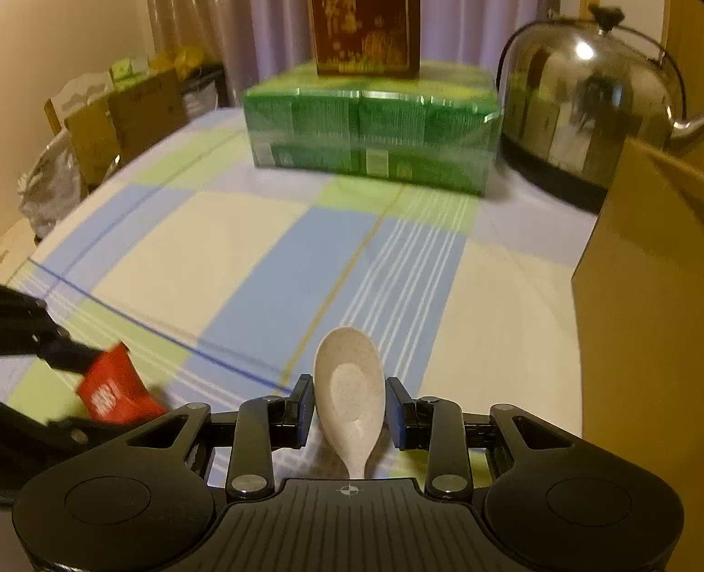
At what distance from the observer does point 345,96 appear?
0.290 metres

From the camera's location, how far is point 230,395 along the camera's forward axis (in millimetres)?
186

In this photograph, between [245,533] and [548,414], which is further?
[548,414]

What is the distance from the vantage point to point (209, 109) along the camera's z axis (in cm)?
121.5

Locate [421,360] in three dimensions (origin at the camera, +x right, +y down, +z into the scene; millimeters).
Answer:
(42, 44, 198)

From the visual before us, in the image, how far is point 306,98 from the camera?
30.1 cm

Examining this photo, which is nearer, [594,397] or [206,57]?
[594,397]

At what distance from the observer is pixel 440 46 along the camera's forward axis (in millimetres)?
1012

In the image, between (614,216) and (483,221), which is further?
(483,221)

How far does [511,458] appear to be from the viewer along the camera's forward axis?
62 millimetres

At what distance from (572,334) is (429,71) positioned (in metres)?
0.339

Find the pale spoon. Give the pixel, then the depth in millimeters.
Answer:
(350,391), 146 millimeters

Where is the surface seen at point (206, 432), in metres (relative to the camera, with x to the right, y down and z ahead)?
(-0.039, 0.039, 0.080)

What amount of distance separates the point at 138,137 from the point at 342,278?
1069mm

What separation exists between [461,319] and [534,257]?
0.101m

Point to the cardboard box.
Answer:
(647, 279)

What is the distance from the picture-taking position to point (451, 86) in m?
0.305

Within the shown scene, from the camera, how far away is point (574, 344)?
0.197 meters

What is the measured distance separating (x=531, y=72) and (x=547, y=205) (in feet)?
0.507
